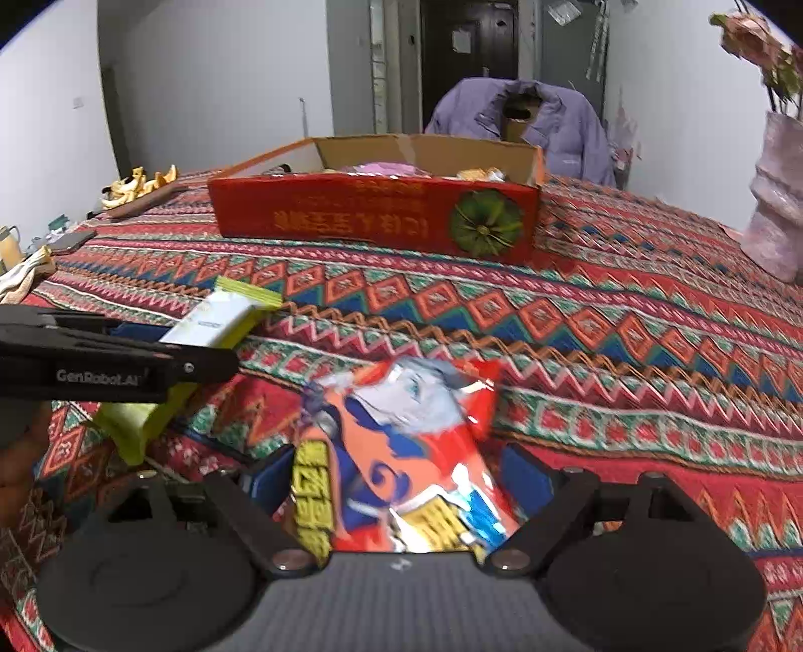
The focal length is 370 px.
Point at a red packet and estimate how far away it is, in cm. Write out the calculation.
Pixel: (389, 469)
Edge pixels: (295, 460), (482, 457)
Size in pixels = √((482 - 295)² + (460 - 457)²) = 187 px
True size ≈ 6.2 cm
Depth = focal length · true size / size in pixels = 370 · 6.2 / 187 = 12.3 cm
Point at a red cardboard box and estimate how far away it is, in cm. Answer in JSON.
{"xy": [436, 216], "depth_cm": 27.7}
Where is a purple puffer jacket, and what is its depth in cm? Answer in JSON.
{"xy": [567, 128], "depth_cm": 87.9}
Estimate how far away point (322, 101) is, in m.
2.244
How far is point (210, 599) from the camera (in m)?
0.041
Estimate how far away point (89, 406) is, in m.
0.184
